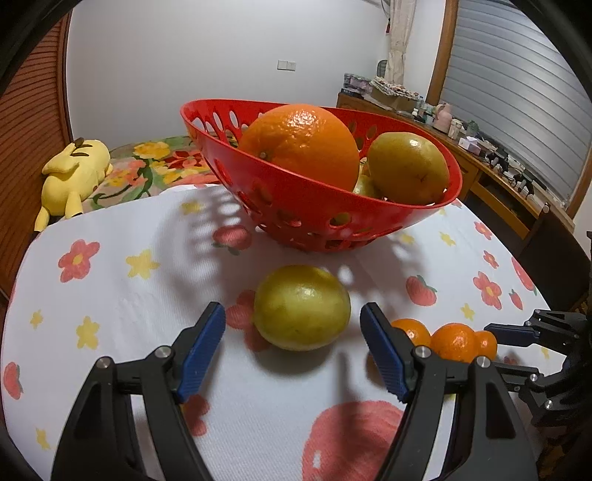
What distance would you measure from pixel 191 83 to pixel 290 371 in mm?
1989

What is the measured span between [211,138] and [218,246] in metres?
0.10

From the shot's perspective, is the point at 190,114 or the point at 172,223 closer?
the point at 190,114

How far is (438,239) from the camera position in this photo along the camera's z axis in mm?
245

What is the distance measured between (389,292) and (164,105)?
2.00m

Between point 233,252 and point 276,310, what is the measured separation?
9.0cm

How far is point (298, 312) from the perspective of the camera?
0.10 m

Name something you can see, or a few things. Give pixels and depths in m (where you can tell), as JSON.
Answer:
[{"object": "yellow plush toy", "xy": [74, 174]}, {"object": "yellow-green lemon", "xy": [302, 307], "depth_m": 0.106}, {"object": "wooden sideboard", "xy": [492, 174]}, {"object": "red perforated basket", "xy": [296, 207], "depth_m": 0.115}]

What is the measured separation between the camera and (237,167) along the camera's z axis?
105 millimetres

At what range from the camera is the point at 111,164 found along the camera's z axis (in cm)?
72.3

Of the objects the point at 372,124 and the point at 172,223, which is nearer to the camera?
the point at 172,223

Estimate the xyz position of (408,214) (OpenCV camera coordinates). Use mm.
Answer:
(61, -17, 109)

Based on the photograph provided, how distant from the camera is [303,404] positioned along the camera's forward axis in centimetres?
10.6

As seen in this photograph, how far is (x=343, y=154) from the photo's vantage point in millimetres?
123

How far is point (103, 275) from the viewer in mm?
139

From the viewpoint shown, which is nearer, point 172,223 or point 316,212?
point 316,212

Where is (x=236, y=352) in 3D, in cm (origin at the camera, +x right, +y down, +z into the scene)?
(-3.5, 6.5, 12.4)

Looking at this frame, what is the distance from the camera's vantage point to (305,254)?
0.19 m
